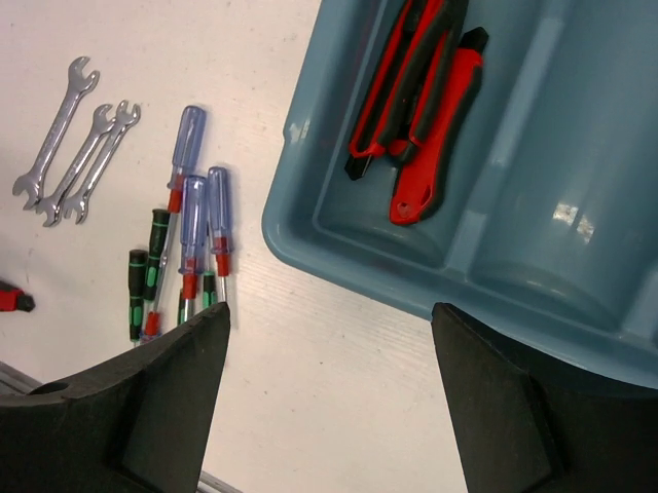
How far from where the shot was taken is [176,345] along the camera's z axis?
10.1 centimetres

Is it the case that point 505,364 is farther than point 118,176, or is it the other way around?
point 118,176

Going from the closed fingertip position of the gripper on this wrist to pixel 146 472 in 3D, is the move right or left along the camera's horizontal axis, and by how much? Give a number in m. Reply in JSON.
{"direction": "left", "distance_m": 0.037}

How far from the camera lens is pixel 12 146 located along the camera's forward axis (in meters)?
0.457

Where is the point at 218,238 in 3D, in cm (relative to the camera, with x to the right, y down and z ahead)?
(-10.8, -1.0, 37.9)

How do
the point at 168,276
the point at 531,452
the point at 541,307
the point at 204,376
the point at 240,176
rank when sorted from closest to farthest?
the point at 531,452, the point at 204,376, the point at 541,307, the point at 240,176, the point at 168,276

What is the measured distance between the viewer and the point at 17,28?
44.1 cm

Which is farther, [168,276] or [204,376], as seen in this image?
[168,276]

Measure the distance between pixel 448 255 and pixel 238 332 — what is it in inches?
8.72

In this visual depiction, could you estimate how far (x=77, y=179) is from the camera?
1.424ft

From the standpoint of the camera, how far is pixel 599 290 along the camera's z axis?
29.6 cm

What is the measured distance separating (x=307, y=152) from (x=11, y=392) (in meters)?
0.497

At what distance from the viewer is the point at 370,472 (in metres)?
0.371

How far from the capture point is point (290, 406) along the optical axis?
0.388 metres

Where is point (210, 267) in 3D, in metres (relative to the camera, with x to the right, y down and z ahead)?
(-0.122, 0.018, 0.399)

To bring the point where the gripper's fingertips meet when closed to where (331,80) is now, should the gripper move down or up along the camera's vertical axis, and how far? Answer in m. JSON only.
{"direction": "up", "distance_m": 0.134}

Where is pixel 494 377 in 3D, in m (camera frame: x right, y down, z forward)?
(0.037, 0.030, 0.093)

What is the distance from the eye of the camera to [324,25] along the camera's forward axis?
25.9 centimetres

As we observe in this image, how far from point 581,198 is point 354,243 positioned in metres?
0.172

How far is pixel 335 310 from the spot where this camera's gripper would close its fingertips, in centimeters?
22.1

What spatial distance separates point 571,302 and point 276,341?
0.832ft

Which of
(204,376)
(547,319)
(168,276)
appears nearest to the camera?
(204,376)

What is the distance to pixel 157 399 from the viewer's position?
8.9 cm

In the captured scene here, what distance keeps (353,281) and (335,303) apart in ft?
0.341

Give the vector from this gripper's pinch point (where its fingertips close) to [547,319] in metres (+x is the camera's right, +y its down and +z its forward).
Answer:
(0.141, 0.023, 0.112)

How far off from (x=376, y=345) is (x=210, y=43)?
0.322 meters

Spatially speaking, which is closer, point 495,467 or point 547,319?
point 495,467
